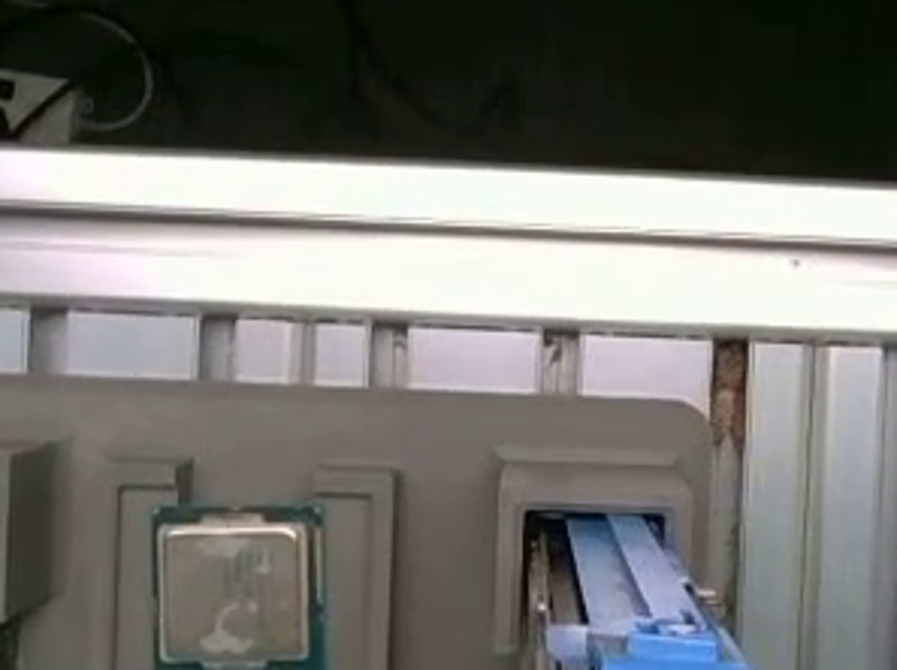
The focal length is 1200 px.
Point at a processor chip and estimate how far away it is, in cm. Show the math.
Pixel: (237, 571)
Opposite edges: (155, 593), (318, 593)
Apparent size = 318 - 155 = 163 px
Physical size ~ 3.5 cm
Distance = focal length * physical size / apparent size = 1200 * 3.5 / 163 = 25.8 cm
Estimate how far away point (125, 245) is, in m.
0.277
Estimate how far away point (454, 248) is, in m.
0.279
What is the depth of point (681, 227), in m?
0.278
